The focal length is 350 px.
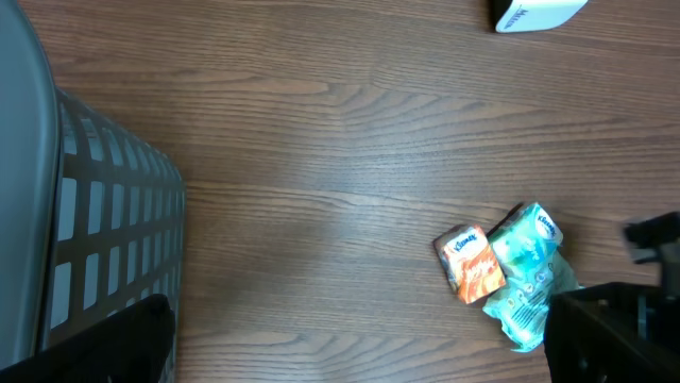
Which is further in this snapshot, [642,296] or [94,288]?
[642,296]

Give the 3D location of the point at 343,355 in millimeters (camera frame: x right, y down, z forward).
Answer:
(2, 187, 394)

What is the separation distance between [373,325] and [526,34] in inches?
15.51

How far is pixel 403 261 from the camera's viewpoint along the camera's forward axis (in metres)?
0.40

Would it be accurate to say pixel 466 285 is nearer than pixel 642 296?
No

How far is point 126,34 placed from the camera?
0.38 m

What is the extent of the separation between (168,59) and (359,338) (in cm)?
38.1

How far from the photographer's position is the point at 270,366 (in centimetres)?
38.7

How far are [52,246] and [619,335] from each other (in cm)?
17.0

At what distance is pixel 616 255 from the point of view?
1.392 ft

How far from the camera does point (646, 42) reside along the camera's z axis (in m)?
0.43

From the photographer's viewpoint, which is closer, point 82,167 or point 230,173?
point 82,167

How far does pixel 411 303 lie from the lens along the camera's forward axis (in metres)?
0.40

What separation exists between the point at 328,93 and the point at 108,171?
0.26 meters

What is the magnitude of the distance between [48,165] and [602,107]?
534mm

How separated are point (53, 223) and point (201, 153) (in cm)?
26.8

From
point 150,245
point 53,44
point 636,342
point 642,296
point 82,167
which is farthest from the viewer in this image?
point 53,44

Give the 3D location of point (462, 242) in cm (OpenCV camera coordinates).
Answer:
(13.3, 5.4, 37.8)

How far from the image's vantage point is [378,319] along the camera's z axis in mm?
397

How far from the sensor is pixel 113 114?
37.4 cm

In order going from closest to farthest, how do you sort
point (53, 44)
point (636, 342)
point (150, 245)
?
point (636, 342), point (150, 245), point (53, 44)

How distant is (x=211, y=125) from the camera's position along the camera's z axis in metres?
0.38

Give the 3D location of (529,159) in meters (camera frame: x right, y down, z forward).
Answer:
(0.228, -0.041, 0.415)
